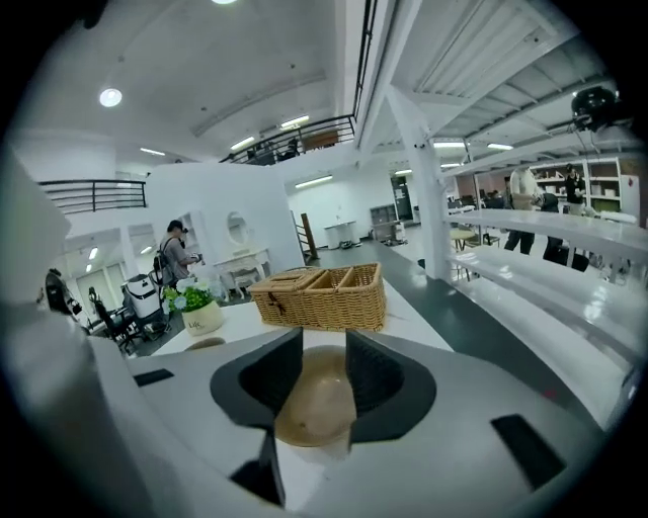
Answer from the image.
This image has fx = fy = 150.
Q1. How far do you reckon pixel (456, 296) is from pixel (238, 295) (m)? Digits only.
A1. 3.28

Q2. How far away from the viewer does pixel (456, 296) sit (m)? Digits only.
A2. 1.18

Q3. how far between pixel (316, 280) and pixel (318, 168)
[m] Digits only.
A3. 4.41

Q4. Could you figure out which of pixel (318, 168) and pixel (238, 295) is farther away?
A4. pixel (318, 168)

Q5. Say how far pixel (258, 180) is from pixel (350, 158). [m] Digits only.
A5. 2.58

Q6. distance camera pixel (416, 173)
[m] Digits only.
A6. 1.38

